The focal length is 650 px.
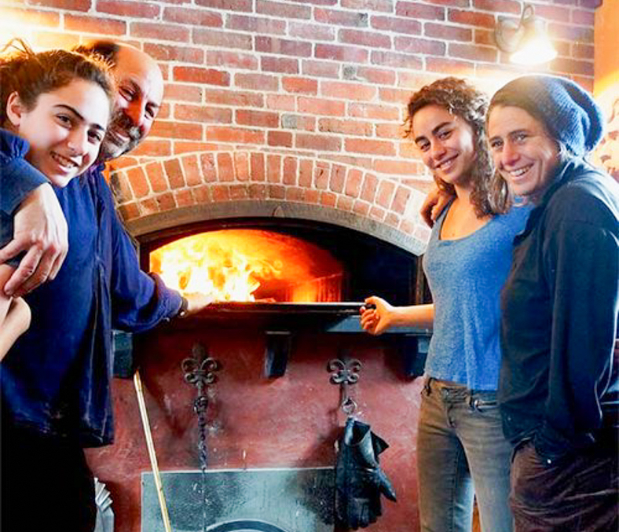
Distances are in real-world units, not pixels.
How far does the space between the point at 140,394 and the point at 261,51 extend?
135 cm

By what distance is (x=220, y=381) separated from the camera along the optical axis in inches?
96.0

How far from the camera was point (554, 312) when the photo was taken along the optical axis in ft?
3.83

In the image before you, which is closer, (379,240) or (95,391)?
(95,391)

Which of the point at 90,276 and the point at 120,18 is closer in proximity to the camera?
the point at 90,276

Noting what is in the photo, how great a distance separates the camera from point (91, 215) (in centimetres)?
140

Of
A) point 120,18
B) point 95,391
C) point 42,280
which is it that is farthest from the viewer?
point 120,18

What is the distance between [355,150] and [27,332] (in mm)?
1652

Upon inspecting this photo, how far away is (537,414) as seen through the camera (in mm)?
1227

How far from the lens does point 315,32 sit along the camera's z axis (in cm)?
255

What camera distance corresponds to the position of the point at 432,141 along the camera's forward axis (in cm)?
164

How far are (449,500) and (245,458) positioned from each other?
104 cm

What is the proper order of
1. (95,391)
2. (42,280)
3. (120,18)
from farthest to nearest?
(120,18) → (95,391) → (42,280)

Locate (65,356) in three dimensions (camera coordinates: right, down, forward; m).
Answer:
(-0.48, 0.18, 1.27)

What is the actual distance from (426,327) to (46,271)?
118cm

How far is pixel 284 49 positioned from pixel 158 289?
46.9 inches

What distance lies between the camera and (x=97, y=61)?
1.30 metres

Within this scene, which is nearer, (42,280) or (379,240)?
(42,280)

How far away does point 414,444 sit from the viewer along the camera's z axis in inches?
103

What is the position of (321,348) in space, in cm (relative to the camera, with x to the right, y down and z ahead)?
(5, 32, 254)

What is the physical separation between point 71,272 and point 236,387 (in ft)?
4.15

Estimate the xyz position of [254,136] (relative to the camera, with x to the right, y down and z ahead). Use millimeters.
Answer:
(-212, -497, 2488)

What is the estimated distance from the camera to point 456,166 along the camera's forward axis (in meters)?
1.63
